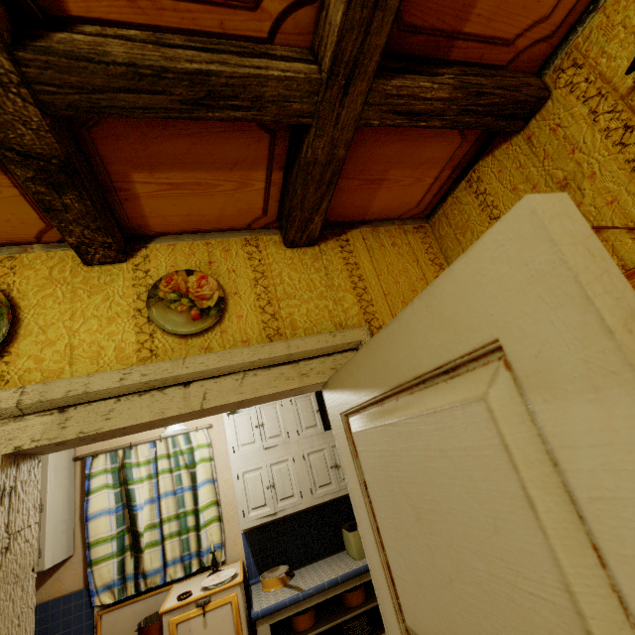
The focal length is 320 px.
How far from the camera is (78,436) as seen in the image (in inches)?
40.8

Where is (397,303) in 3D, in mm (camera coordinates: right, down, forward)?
(396, -71, 1575)

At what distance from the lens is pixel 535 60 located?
1.12m

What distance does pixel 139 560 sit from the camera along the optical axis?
113 inches

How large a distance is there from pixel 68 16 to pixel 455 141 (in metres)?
1.34

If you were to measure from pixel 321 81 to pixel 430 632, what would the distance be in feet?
4.86

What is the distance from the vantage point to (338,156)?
113 cm

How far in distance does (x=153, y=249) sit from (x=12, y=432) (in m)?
0.81

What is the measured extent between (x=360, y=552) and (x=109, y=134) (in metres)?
3.54

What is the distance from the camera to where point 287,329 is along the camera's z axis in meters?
1.39

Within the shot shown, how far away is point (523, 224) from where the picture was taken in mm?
409

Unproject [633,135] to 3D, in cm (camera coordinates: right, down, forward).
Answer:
(94, -54, 95)

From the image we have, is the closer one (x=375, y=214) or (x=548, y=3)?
(x=548, y=3)

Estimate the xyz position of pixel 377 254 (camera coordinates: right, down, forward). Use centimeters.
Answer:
(32, -33, 167)

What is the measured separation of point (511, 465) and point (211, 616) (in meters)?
3.05

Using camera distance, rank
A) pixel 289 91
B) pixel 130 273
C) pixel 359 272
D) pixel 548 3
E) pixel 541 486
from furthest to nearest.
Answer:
1. pixel 359 272
2. pixel 130 273
3. pixel 548 3
4. pixel 289 91
5. pixel 541 486

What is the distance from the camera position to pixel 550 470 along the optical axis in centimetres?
44

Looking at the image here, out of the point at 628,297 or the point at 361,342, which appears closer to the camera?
the point at 628,297

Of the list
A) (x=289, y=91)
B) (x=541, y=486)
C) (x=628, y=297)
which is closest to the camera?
(x=628, y=297)

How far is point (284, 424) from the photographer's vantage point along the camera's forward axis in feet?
10.7

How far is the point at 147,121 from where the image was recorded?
97 centimetres

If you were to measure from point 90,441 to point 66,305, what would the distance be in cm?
52

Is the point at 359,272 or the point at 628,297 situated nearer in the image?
the point at 628,297
